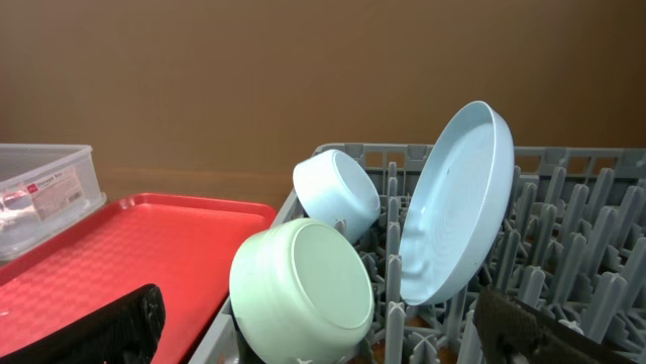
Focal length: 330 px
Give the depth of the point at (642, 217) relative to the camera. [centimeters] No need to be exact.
39 cm
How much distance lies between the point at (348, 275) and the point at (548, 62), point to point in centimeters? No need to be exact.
48 cm
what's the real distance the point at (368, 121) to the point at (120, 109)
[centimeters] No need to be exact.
52 cm
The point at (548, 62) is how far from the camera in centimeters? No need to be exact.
49 cm
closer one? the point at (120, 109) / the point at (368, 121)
the point at (368, 121)
